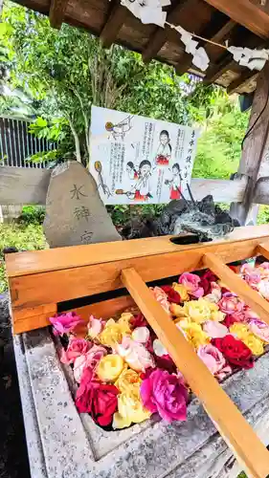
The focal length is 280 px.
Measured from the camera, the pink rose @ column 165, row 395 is 0.59 m away.
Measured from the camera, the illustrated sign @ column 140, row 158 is 1.41 m away.
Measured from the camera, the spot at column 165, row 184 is 1.54 m away.
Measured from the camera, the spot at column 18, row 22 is 2.03 m away.
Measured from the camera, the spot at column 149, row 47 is 1.27 m away.
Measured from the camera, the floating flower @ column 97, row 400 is 0.60 m away.
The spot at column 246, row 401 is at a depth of 0.65 m.
